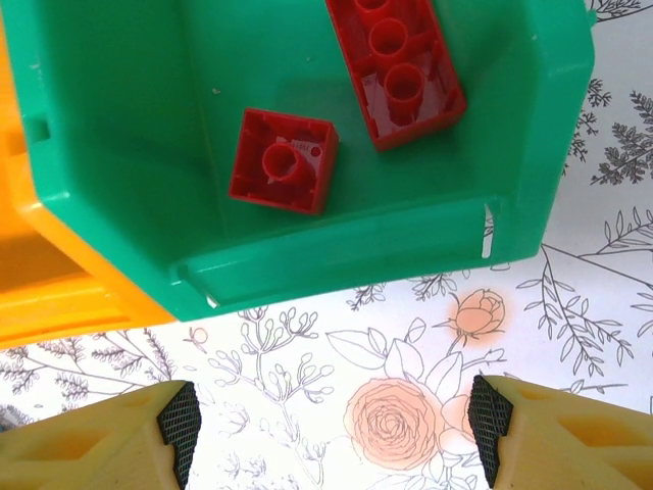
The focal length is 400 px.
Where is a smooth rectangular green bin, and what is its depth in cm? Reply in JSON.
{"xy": [137, 89], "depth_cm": 12.4}
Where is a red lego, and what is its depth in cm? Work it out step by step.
Pixel: (404, 79)
Edge pixels: (351, 77), (445, 44)
Span in pixels = √((445 − 351)² + (77 − 44)²) = 100 px
True span ≈ 3.2 cm
Distance = focal length × true span ÷ span in pixels = 400 × 3.2 ÷ 100 = 12.8 cm
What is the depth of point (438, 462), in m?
0.157
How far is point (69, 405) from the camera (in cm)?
19.0
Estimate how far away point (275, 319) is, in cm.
16.8
